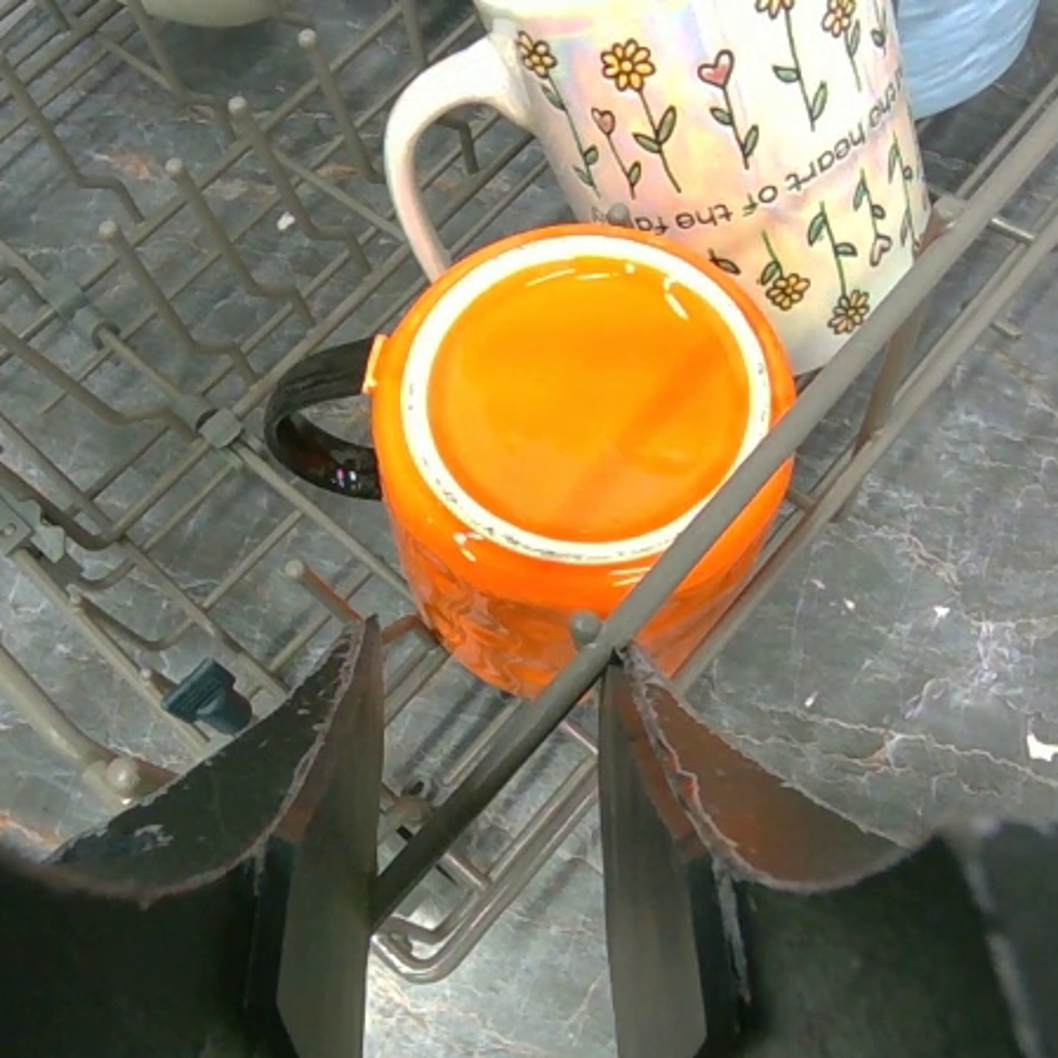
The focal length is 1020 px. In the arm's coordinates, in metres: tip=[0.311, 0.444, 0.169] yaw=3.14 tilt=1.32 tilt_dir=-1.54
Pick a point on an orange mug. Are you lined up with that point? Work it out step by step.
Orange mug: at (573, 382)
Where the gripper would land if lowered vertically: (568, 825)
Offset right in the picture ≈ 0.012 m
Offset up in the picture ≈ 0.063 m
Picture right, in the arm's axes = (cos(yaw), sin(yaw)) = (cos(3.14), sin(3.14)) = (-1.000, 0.002)
Picture up, in the arm's axes = (-sin(yaw), cos(yaw)) = (-0.002, -1.000)
Move = offset right × picture right + offset up × picture up = 0.012 × (-1.000, 0.002) + 0.063 × (-0.002, -1.000) = (-0.012, -0.063) m
Target = tip + move = (0.311, 0.444) + (-0.012, -0.063) = (0.299, 0.381) m
Length of the move = √((-0.012)² + (-0.063)²) = 0.064 m
Lined up (within 0.02 m)? 0.064 ≥ 0.02, so no
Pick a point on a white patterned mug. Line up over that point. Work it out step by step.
White patterned mug: at (698, 88)
Where the gripper would land if lowered vertically: (568, 825)
Offset right in the picture ≈ 0.042 m
Offset up in the picture ≈ 0.129 m
Picture right, in the arm's axes = (cos(yaw), sin(yaw)) = (cos(3.14), sin(3.14)) = (-1.000, 0.002)
Picture up, in the arm's axes = (-sin(yaw), cos(yaw)) = (-0.002, -1.000)
Move = offset right × picture right + offset up × picture up = 0.042 × (-1.000, 0.002) + 0.129 × (-0.002, -1.000) = (-0.042, -0.129) m
Target = tip + move = (0.311, 0.444) + (-0.042, -0.129) = (0.269, 0.315) m
Length of the move = √((-0.042)² + (-0.129)²) = 0.136 m
Lined up before moving (within 0.02 m)? 0.136 ≥ 0.02, so no
